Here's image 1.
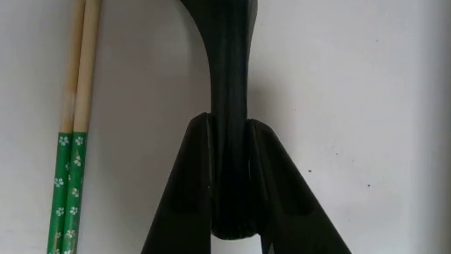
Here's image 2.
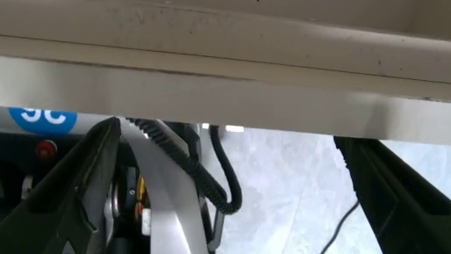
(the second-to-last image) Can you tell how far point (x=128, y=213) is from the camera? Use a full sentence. Point (x=128, y=213) sits 16.5 cm from the camera.
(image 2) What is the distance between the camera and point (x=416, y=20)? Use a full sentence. Measured from the camera, point (x=416, y=20) is 25.0 cm away.
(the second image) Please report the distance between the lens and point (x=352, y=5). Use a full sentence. Measured from the camera, point (x=352, y=5) is 25.5 cm away.
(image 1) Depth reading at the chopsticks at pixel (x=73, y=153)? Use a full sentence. The range from the camera to the chopsticks at pixel (x=73, y=153) is 15.9 cm.
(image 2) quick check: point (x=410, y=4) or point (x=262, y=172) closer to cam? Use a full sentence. Between point (x=410, y=4) and point (x=262, y=172), the one more in the foreground is point (x=410, y=4).
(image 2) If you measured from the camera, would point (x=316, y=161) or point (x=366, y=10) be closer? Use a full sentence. Out of point (x=316, y=161) and point (x=366, y=10), closest to the camera is point (x=366, y=10).
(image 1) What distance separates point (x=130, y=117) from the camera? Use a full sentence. Point (x=130, y=117) sits 16.9 cm from the camera.
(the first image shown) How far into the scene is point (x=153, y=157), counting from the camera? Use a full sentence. Point (x=153, y=157) appears at a camera distance of 16.8 cm.
